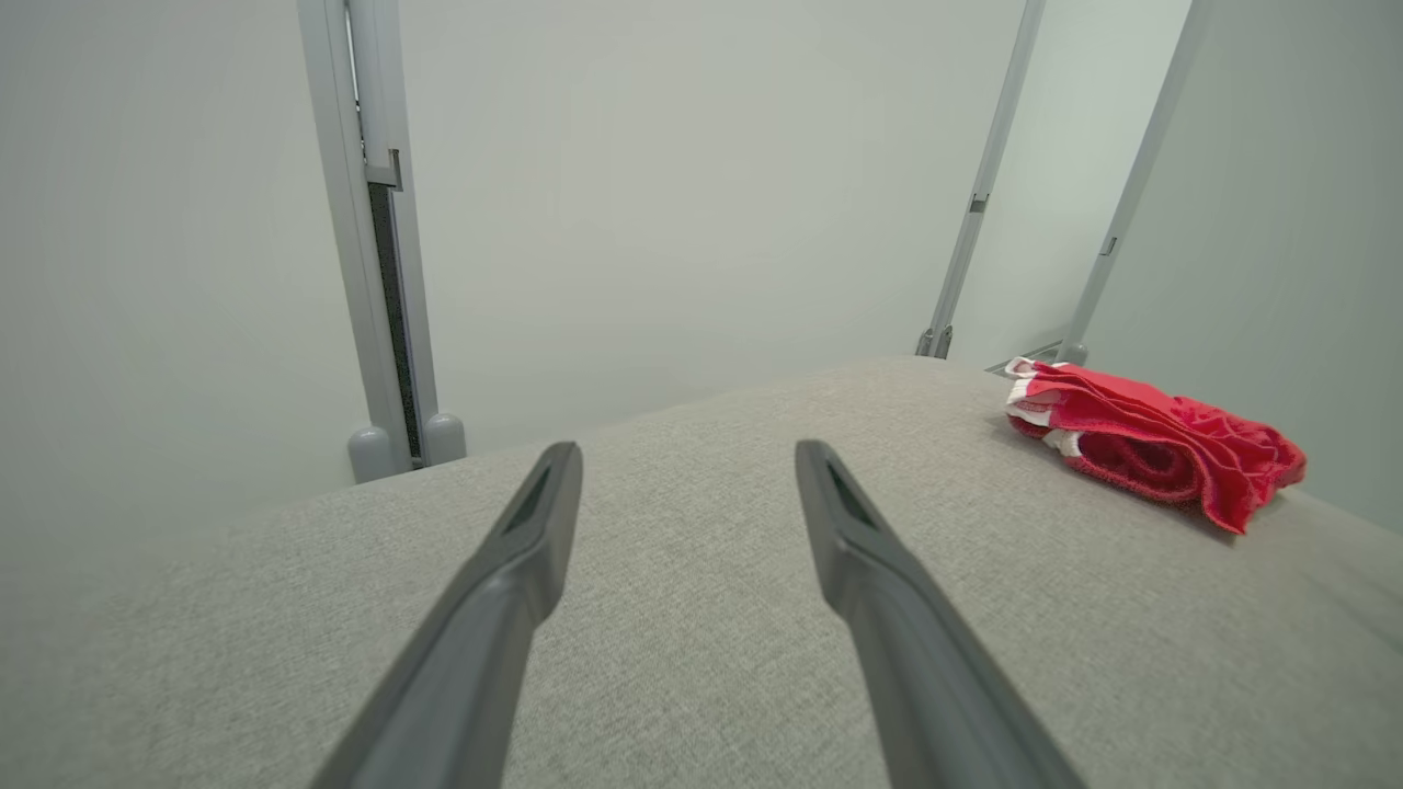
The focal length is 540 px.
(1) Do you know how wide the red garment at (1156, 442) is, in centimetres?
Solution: 6.3
